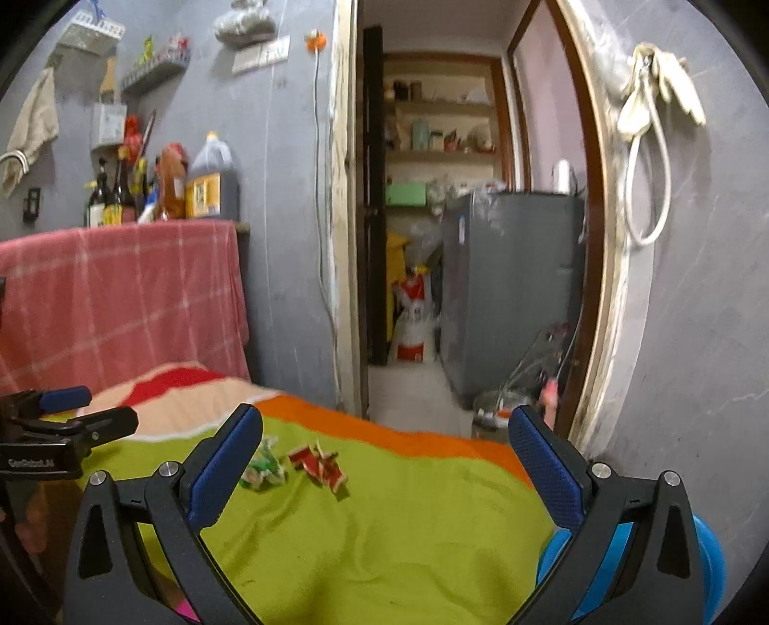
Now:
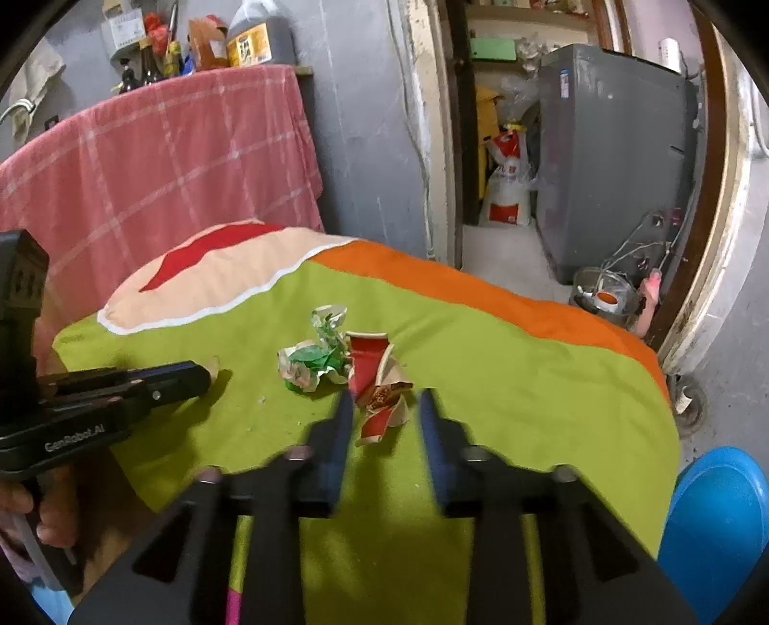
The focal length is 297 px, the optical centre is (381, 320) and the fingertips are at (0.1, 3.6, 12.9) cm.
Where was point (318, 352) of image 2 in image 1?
[261, 461]
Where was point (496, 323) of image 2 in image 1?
[378, 450]
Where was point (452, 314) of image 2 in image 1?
[348, 446]
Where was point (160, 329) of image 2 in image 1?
[137, 441]
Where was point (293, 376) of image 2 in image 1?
[245, 475]
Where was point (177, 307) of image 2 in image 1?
[149, 427]
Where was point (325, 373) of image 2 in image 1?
[266, 475]
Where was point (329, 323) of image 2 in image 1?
[267, 445]
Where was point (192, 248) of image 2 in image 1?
[156, 382]
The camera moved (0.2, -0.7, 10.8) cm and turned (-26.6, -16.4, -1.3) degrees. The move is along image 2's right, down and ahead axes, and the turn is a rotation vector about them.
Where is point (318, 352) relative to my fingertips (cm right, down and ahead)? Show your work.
In image 1: (261, 461)
Lens distortion: too large to triangulate
Depth by eye ~ 15.2 cm
Right of the camera = (x - centre x) * depth / focal length = (318 - 381) * 15.2 / 297 = -3.2 cm
Down from the camera = (y - centre y) * depth / focal length = (352 - 320) * 15.2 / 297 = 1.6 cm
From the fingertips = (right, down, depth) - fingertips = (-3.2, 1.6, 15.2) - (0.1, 3.6, 12.9) = (-3.3, -2.0, 2.3) cm
Is that point where the fingertips would close? no
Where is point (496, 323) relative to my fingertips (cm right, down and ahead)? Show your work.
In image 1: (378, 450)
Lens distortion: too large to triangulate
Depth by eye ~ 19.1 cm
Right of the camera ~ 7.9 cm
Down from the camera ~ 0.2 cm
From the fingertips = (right, down, depth) - fingertips = (7.9, 0.2, 19.1) - (0.1, 3.6, 12.9) = (7.8, -3.4, 6.2) cm
Is that point where the fingertips would close? no
